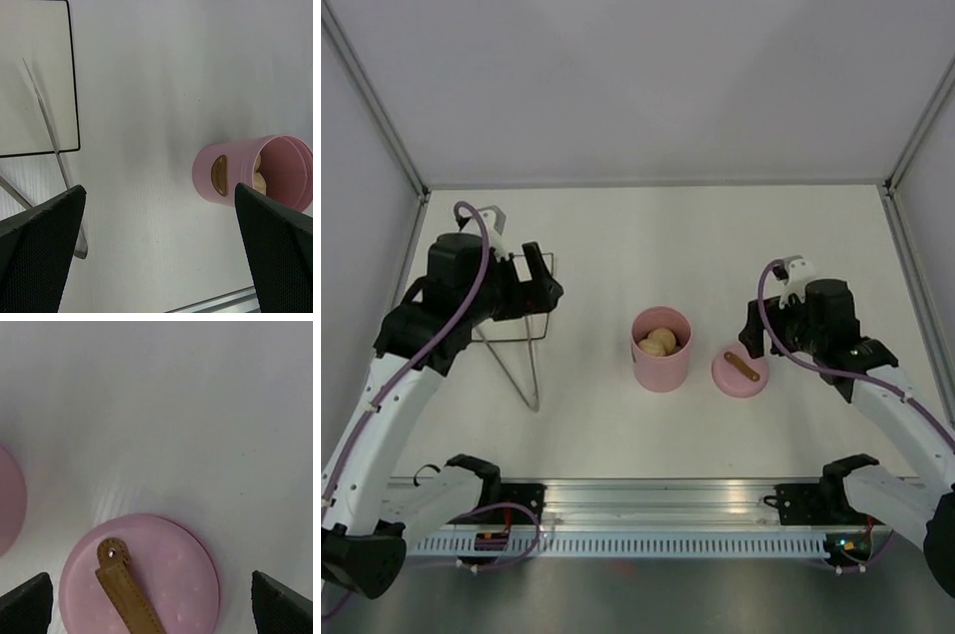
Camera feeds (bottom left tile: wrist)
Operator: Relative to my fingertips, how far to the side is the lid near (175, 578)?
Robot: Centering the tool tip on the lid near (175, 578) calls for a sideways translation of 1.6 cm to the right.
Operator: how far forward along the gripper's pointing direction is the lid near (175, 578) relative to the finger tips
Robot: Looking down the gripper's axis, the fingertips are behind the lid near (175, 578) by 4.9 cm.
